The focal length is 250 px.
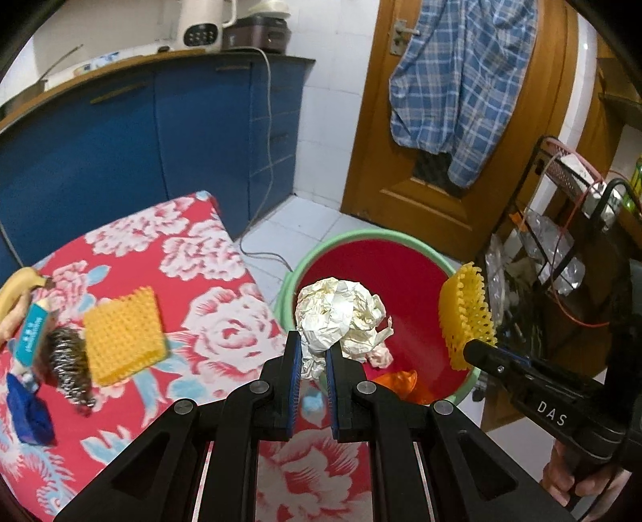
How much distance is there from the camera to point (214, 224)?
291 mm

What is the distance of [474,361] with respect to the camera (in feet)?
0.485

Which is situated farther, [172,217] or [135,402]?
[172,217]

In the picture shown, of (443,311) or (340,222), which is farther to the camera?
(340,222)

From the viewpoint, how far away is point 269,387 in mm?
78

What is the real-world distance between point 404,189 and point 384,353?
0.890 m

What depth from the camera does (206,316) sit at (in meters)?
0.203

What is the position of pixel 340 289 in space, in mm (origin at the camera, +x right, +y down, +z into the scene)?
(13, 8, 127)

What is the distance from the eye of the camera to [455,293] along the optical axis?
18.0 centimetres

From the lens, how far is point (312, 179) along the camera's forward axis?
1282 millimetres

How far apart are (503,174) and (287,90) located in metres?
0.993

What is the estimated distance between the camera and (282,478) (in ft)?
0.405

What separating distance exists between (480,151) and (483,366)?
941mm

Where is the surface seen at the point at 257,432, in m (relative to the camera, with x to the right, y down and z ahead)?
(-0.018, 0.050, 0.065)

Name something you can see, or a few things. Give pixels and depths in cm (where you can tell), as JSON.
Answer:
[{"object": "banana", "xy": [16, 289]}, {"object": "light blue packet", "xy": [32, 333]}, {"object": "wooden door", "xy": [381, 141], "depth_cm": 95.7}, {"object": "steel wool scrubber", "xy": [72, 366]}, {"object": "checked shirt", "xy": [462, 80]}]

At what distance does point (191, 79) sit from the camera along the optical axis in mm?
454

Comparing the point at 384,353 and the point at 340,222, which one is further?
the point at 340,222

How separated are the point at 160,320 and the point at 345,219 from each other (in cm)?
119.0
